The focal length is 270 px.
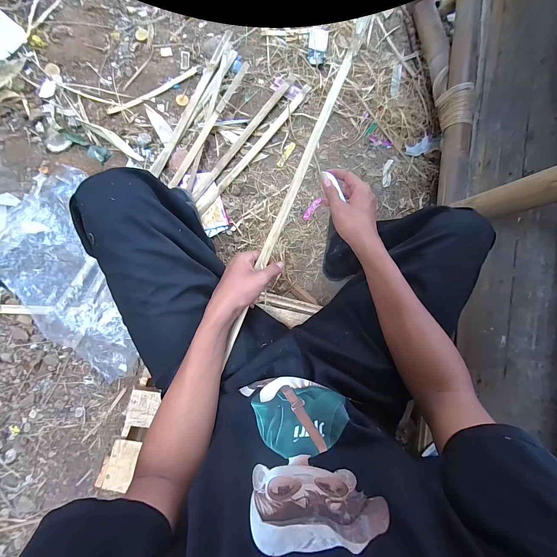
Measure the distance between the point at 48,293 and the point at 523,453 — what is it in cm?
102.3

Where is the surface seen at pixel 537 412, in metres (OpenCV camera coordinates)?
(0.602, 0.311, 0.621)

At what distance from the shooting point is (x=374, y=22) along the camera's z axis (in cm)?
89.2

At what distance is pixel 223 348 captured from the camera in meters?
0.371

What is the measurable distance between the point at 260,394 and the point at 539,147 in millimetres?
859

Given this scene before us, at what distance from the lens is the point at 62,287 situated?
2.473 ft

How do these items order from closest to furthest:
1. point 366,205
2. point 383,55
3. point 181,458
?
point 181,458 < point 366,205 < point 383,55

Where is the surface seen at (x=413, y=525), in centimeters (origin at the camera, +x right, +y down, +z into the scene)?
(10.5, 19.1, 20.6)

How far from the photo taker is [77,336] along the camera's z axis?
0.758 meters

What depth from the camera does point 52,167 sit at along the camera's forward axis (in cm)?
76.7

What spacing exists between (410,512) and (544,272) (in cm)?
70.9

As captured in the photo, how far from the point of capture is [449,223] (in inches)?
15.70

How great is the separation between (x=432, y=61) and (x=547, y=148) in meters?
0.383

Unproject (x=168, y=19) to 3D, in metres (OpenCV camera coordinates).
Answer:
(-0.338, -0.797, 0.820)

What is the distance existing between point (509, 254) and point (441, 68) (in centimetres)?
54.1

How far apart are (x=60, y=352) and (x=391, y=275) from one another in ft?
3.002

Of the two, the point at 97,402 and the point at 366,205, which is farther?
the point at 97,402

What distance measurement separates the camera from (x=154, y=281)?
344 millimetres

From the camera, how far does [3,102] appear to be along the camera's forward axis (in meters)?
0.752

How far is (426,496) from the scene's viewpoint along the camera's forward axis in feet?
0.744

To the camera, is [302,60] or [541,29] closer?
[541,29]

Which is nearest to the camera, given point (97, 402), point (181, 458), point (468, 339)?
point (181, 458)

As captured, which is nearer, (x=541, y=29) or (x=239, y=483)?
(x=239, y=483)
